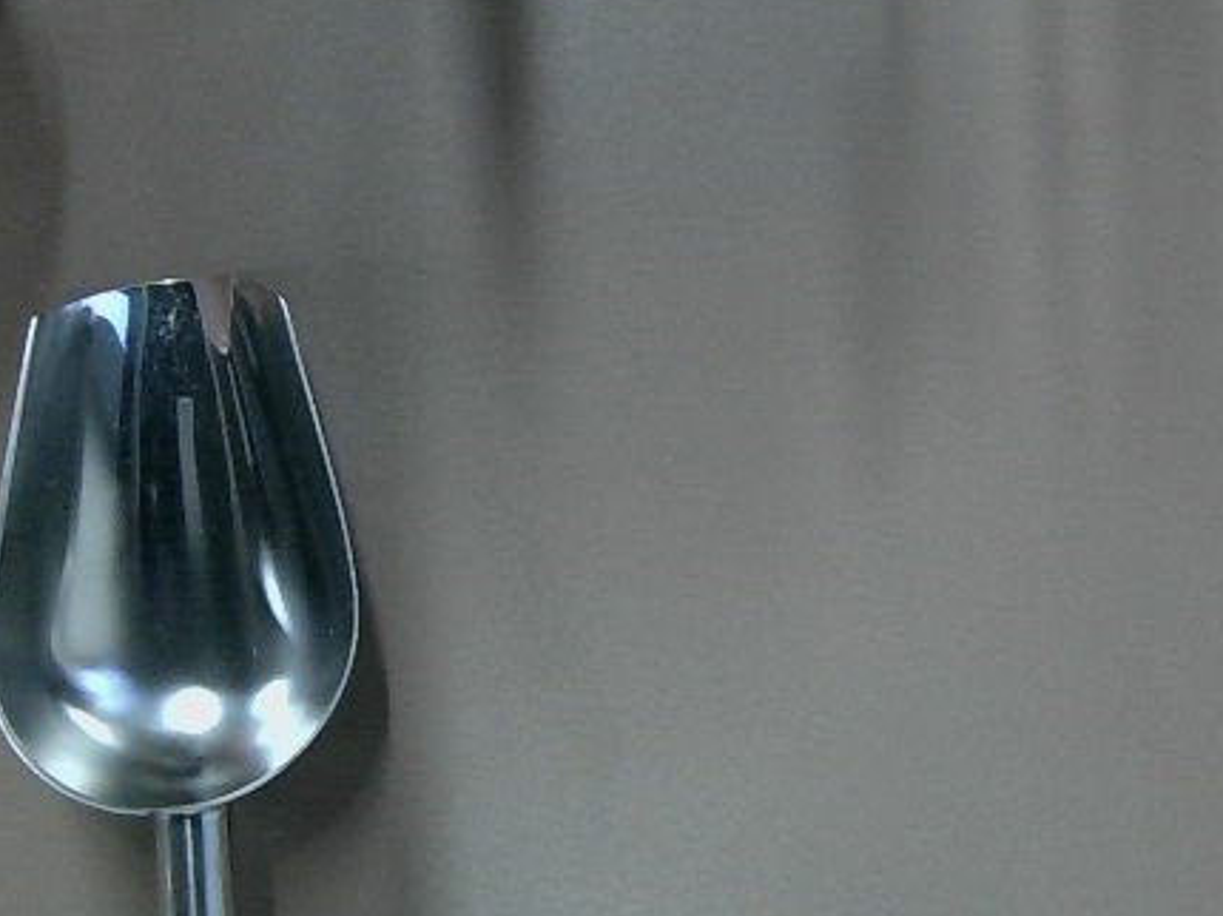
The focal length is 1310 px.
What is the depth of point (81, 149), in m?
0.379
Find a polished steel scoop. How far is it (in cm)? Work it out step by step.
Pixel: (172, 601)
Opposite edges: (9, 738), (311, 738)
Apparent size = 311 - 9 = 302 px
Actual size: about 7.7 cm
Depth = focal length * actual size / apparent size = 1310 * 7.7 / 302 = 33.4 cm
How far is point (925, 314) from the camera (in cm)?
38.5
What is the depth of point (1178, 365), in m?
0.386
